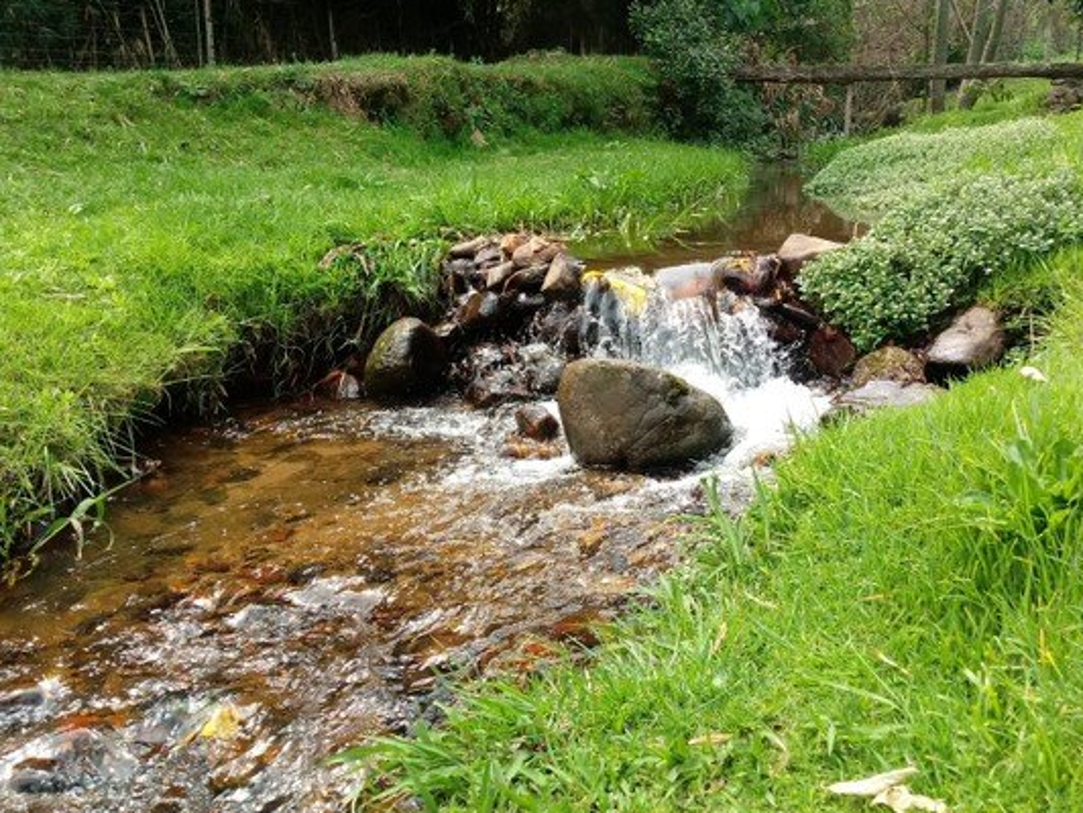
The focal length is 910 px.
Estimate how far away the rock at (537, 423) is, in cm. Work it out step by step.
Opposite edges: (516, 424), (559, 424)
Real size ≈ 27.7 cm
Apparent size = 559 − 516 = 43 px
Depth = focal length × real size / apparent size = 910 × 27.7 / 43 = 586.2 cm
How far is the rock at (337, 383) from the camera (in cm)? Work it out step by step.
Opposite edges: (313, 388), (361, 388)
Real size ≈ 35.7 cm
Apparent size = 361 − 313 = 48 px
Depth = focal length × real size / apparent size = 910 × 35.7 / 48 = 676.8 cm
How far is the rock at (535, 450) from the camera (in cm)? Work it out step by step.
Opposite edges: (501, 447), (562, 455)
Real size ≈ 37.7 cm
Apparent size = √((562 − 501)² + (455 − 447)²) = 62 px
Depth = focal length × real size / apparent size = 910 × 37.7 / 62 = 553.3 cm
